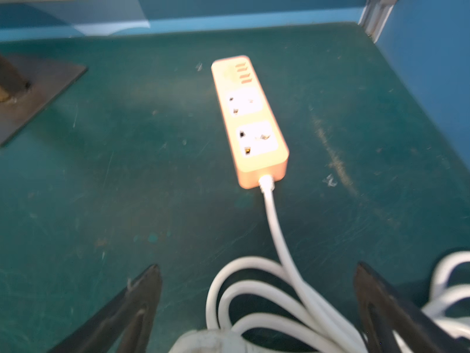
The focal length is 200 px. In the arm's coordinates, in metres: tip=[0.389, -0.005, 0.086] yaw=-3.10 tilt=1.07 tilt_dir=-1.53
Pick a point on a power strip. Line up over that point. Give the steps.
Power strip: pixel (251, 122)
Spot straight below the gripper: (260, 291)
Offset right in the picture ≈ -0.008 m
Offset up in the picture ≈ 0.140 m
Picture right, in the arm's axes = (cos(yaw), sin(yaw)) = (cos(-3.10), sin(-3.10)) = (-0.999, -0.042)
Picture up, in the arm's axes = (-sin(yaw), cos(yaw)) = (0.042, -0.999)
Move = offset right * picture right + offset up * picture up = -0.008 * (-0.999, -0.042) + 0.140 * (0.042, -0.999) = (0.014, -0.140) m
New position = tip + move = (0.389, -0.005) + (0.014, -0.140) = (0.403, -0.145) m
Length of the move = sqrt(0.014^2 + (-0.140)^2) = 0.141 m
Lined up already (within 0.02 m)? 0.141 >= 0.02, so no
